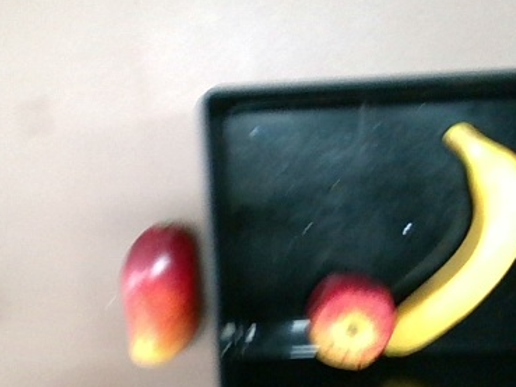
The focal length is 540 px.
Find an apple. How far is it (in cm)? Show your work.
Location: (351, 309)
Opposite edges: (309, 322), (395, 322)
Size in the image = 395 − 309 = 86 px
Real size ≈ 6.5 cm
Depth = focal length × real size ÷ size in the image = 540 × 6.5 ÷ 86 = 40.8 cm
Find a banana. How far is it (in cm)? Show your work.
Location: (499, 185)
Opposite edges: (445, 331), (496, 142)
Size in the image = √((496 − 445)² + (331 − 142)²) = 196 px
Real size ≈ 15.3 cm
Depth = focal length × real size ÷ size in the image = 540 × 15.3 ÷ 196 = 42.2 cm
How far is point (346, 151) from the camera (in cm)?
44.0
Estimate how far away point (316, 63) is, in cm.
42.4
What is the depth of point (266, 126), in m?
0.440
